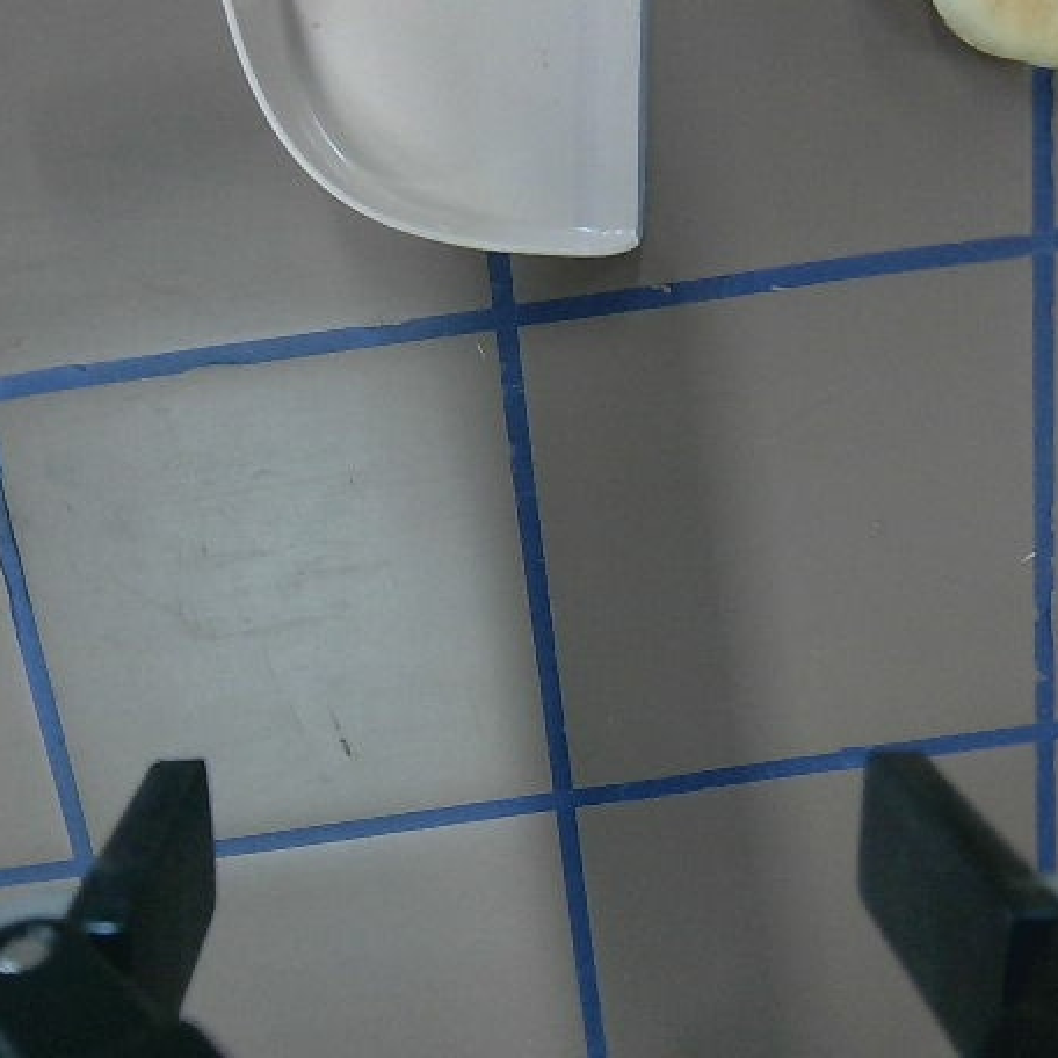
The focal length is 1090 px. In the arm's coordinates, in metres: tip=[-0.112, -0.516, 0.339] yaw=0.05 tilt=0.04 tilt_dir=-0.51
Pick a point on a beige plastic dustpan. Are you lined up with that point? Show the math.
Beige plastic dustpan: at (451, 84)
Going straight down, the gripper lands at: (471, 413)
Error right in the image ≈ -0.007 m
Error up in the image ≈ 0.139 m
Image right, in the arm's axes = (cos(yaw), sin(yaw)) = (cos(0.05), sin(0.05)) = (0.999, 0.050)
Image up, in the arm's axes = (-sin(yaw), cos(yaw)) = (-0.050, 0.999)
Move = error right * image right + error up * image up = -0.007 * (0.999, 0.050) + 0.139 * (-0.050, 0.999) = (-0.014, 0.139) m
Goal = tip + move = (-0.112, -0.516) + (-0.014, 0.139) = (-0.126, -0.377) m
Distance to move = sqrt((-0.014)^2 + 0.139^2) = 0.140 m
Lined up (within 0.02 m)? 0.140 >= 0.02, so no
